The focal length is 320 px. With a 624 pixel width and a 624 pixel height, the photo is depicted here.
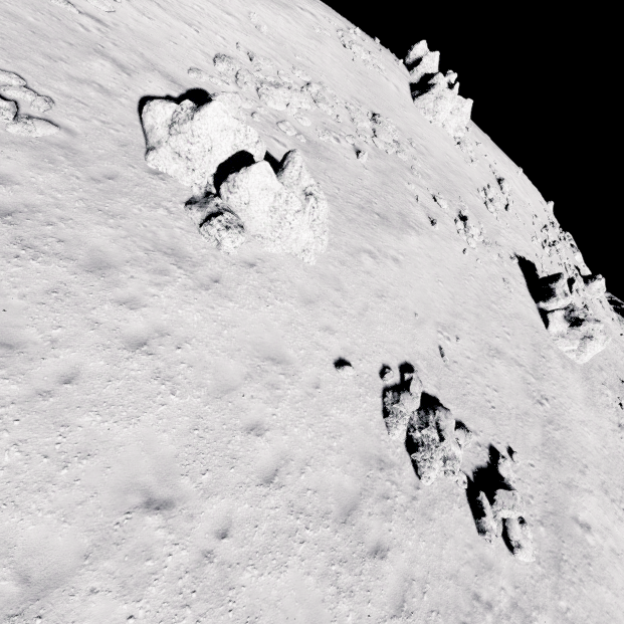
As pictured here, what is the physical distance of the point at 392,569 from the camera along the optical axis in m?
7.62

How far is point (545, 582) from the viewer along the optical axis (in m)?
10.3

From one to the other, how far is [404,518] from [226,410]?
18.4 feet

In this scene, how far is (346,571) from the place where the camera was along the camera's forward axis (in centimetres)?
702

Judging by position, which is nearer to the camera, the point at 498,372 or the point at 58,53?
the point at 58,53

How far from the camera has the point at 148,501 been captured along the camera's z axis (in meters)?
5.77

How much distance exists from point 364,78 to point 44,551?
3105cm

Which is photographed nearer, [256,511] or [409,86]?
[256,511]

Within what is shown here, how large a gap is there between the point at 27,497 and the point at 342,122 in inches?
852

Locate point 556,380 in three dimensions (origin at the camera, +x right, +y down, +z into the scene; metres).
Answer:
(14.69, 4.12, 19.33)

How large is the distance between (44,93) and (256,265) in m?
7.88

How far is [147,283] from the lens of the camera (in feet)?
26.3

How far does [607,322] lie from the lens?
43.0 metres

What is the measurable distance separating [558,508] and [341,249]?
13584 mm

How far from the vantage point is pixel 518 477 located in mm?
12374

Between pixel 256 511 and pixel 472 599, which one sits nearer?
pixel 256 511

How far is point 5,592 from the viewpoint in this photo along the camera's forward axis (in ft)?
14.4

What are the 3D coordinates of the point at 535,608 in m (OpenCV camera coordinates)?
(6.61, 8.79, 9.47)

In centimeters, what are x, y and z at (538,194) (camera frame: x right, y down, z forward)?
(3670, -1906, 5240)

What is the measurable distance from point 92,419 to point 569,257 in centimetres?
5817

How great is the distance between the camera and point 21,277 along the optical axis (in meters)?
6.62

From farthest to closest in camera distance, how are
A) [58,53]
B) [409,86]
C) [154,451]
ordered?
1. [409,86]
2. [58,53]
3. [154,451]

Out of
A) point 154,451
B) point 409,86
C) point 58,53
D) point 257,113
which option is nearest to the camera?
point 154,451
